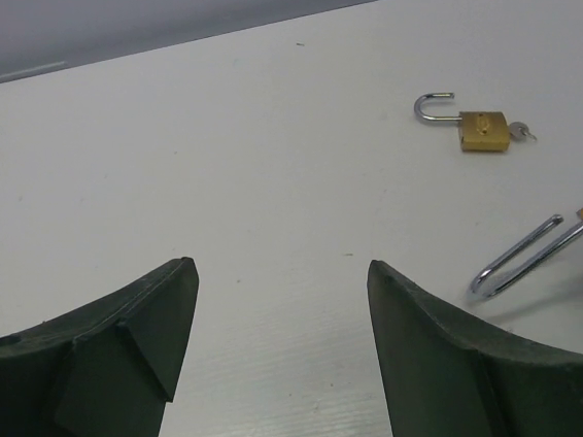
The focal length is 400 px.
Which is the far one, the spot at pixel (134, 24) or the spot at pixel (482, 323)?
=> The spot at pixel (134, 24).
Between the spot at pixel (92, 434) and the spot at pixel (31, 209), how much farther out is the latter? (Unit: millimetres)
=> 330 millimetres.
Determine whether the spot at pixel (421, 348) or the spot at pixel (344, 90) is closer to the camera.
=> The spot at pixel (421, 348).
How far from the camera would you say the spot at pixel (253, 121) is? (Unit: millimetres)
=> 444 millimetres.
